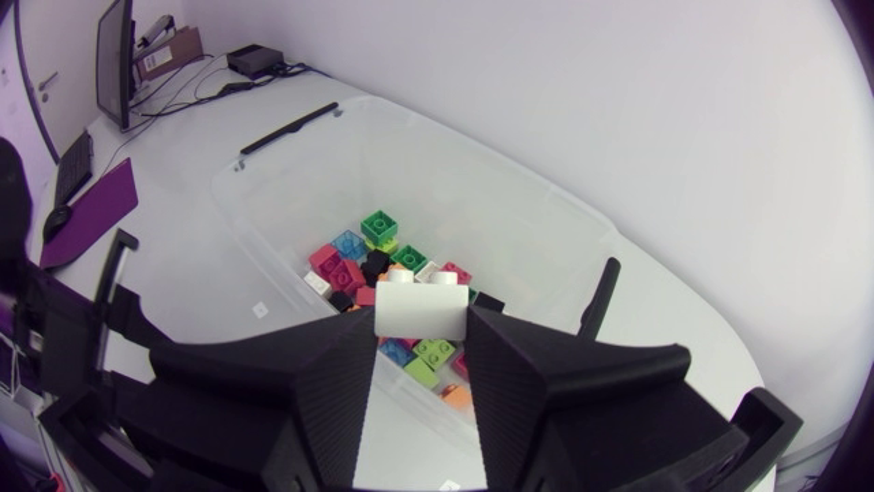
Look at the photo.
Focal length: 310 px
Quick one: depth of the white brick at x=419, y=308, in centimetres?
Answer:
About 10.1 centimetres.
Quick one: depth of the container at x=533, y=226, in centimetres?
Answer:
About 25.0 centimetres.
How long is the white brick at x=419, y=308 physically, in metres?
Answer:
About 0.030 metres.
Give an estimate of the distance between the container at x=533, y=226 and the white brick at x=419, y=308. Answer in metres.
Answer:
About 0.179 metres.
